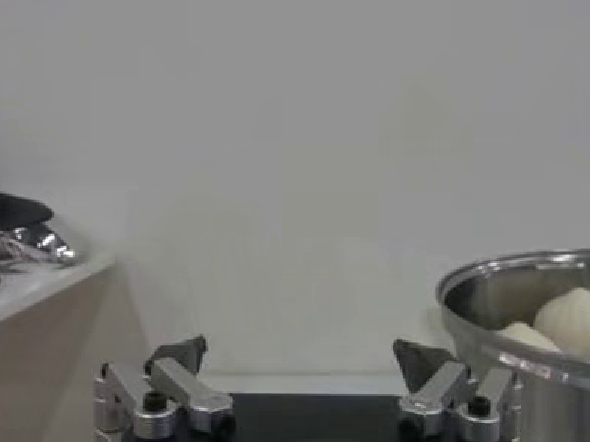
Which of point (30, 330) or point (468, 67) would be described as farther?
point (30, 330)

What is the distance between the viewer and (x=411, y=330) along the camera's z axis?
0.73 metres

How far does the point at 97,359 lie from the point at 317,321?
38.5cm

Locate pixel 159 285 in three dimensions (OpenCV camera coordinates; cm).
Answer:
(-22.0, 10.5, 78.7)

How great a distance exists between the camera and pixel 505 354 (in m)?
0.30

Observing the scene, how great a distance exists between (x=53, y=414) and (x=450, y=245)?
0.74m

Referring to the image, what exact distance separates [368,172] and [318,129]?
0.10 meters

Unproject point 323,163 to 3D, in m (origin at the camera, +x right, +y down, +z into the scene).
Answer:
(0.041, -0.083, 0.721)

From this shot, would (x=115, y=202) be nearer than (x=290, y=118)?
No

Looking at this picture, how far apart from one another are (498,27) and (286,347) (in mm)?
547

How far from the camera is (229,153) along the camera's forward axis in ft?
2.43

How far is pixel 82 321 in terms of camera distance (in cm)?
81.8

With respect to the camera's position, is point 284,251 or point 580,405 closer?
point 580,405

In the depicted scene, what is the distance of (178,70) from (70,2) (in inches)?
8.16

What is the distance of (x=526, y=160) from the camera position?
67.3 cm

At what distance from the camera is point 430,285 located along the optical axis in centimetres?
71.8

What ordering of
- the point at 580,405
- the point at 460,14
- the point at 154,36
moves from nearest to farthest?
the point at 580,405 < the point at 460,14 < the point at 154,36

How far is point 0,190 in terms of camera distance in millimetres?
815

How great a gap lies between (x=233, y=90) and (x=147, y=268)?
312 mm

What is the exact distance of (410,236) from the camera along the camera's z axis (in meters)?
0.71

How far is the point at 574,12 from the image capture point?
64.0cm

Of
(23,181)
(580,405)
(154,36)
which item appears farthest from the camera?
(23,181)

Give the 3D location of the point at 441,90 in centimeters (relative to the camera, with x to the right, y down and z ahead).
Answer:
(20.1, -17.9, 68.1)
